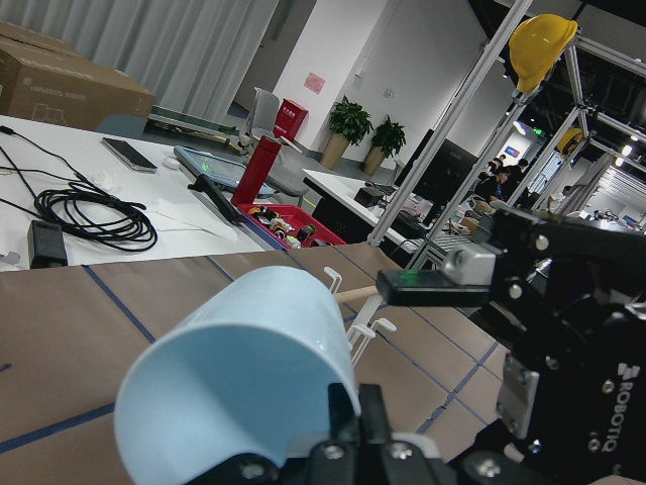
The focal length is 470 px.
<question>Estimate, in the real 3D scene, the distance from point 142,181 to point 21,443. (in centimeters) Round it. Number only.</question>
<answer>89</answer>
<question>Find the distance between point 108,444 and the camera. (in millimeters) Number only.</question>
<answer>448</answer>
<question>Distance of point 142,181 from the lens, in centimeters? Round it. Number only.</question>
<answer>120</answer>
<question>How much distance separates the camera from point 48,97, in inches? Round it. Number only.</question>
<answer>101</answer>
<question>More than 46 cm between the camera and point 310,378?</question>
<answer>No.</answer>
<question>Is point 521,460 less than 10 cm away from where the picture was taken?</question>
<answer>No.</answer>
